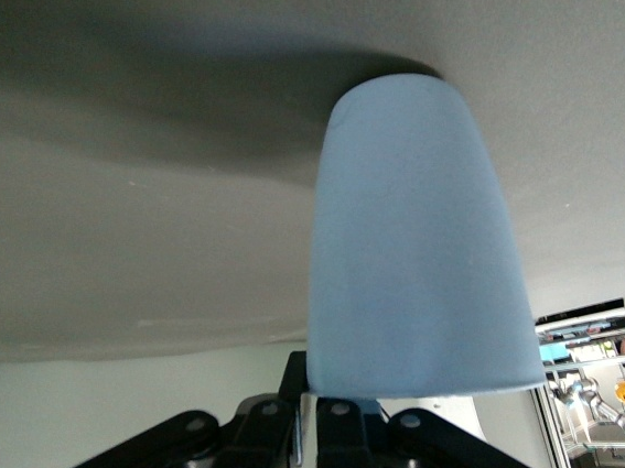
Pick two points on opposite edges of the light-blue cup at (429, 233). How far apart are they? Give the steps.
True size ≈ 5.8 cm
Edges: (313, 241), (510, 229)
Size in the image = √((510 − 313)² + (241 − 229)²) = 197 px
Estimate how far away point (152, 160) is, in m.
0.17
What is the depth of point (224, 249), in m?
0.27
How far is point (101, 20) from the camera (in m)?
0.10
